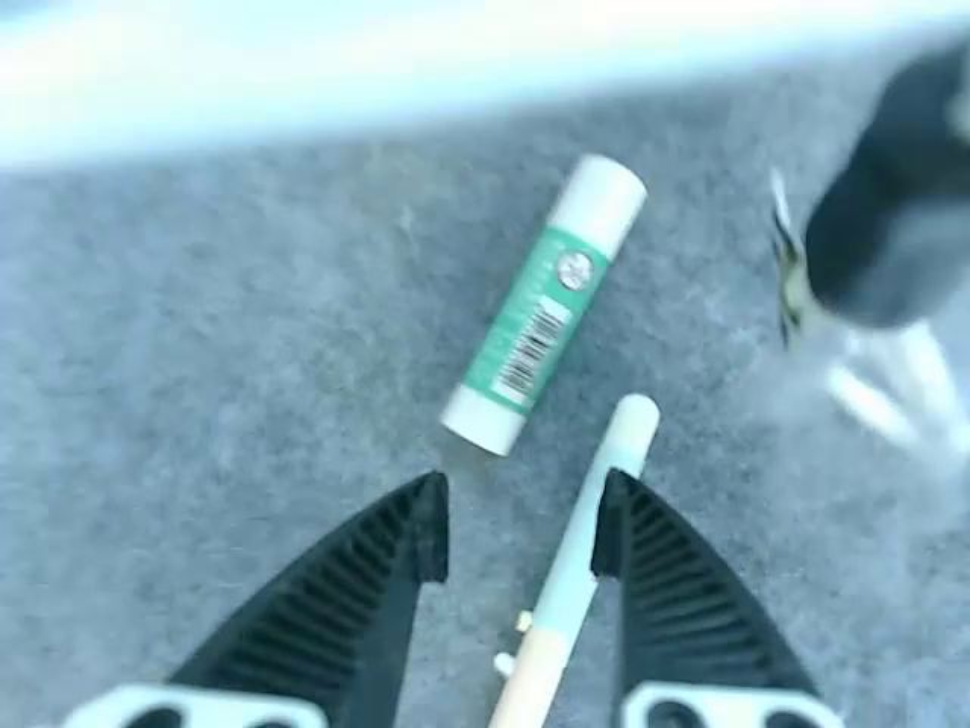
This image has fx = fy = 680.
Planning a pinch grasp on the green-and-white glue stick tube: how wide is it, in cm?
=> 2.0
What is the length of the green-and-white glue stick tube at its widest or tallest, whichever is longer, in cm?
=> 8.3
